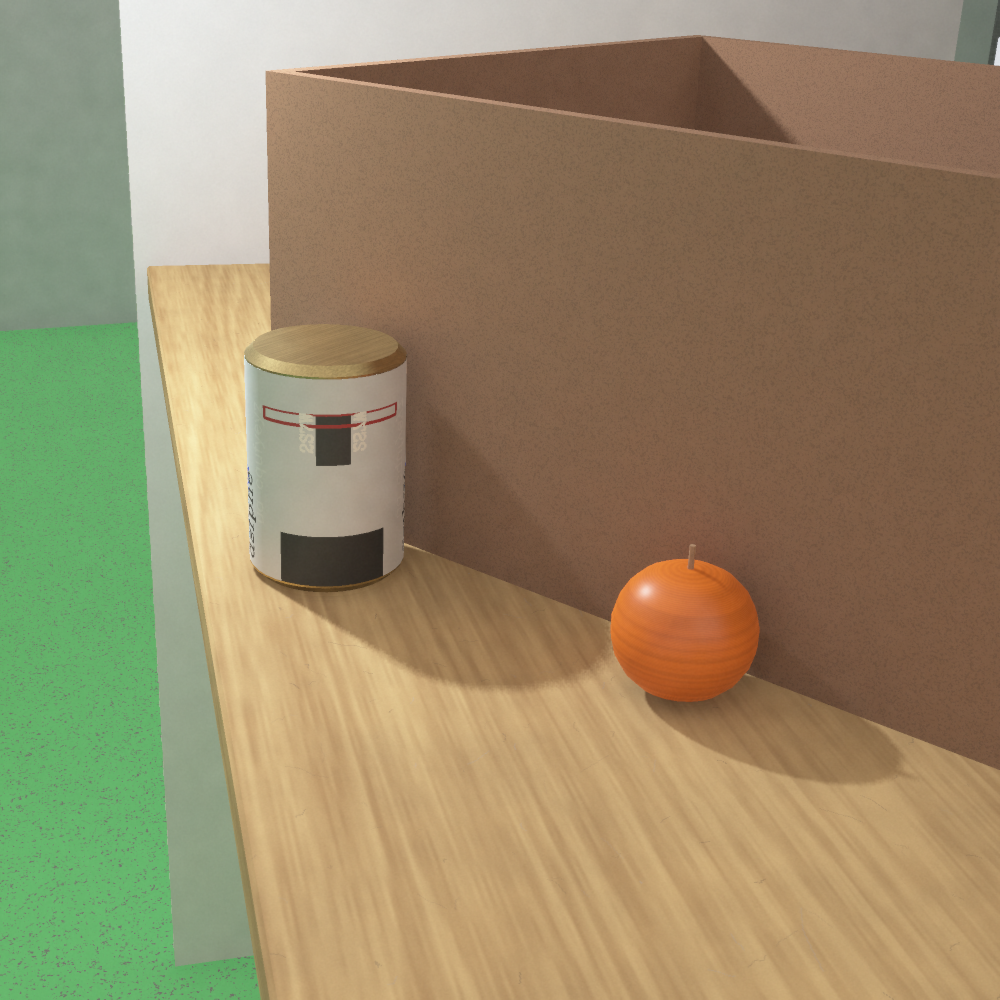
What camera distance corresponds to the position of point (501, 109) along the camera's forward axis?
0.614 metres

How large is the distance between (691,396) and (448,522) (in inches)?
6.27

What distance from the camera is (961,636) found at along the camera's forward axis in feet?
1.801

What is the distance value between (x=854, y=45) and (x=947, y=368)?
34.97 inches

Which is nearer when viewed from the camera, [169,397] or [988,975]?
[988,975]

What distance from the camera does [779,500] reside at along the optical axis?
0.582 metres

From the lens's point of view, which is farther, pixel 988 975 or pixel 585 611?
pixel 585 611

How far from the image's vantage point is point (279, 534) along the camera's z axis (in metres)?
0.661

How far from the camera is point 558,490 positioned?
0.653 meters

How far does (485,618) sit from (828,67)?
18.92 inches

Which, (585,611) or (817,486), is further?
(585,611)

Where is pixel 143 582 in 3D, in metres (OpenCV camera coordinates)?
(-0.577, 0.134, 2.336)

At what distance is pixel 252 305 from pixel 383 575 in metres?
0.503

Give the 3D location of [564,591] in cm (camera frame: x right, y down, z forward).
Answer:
(3.0, 4.2, 66.8)

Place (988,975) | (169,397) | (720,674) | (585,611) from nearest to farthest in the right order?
(988,975), (720,674), (585,611), (169,397)

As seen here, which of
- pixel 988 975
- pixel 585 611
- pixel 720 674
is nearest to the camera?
pixel 988 975

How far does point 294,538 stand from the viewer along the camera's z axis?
65.8 cm

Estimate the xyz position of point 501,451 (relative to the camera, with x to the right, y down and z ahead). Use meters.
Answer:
(0.001, -0.022, 0.668)

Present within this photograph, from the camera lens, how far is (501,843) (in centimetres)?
49.9

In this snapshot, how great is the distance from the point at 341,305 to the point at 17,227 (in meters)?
3.067

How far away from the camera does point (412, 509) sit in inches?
28.19

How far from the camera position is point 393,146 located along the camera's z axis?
657 mm

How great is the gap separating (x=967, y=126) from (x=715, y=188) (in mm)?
394
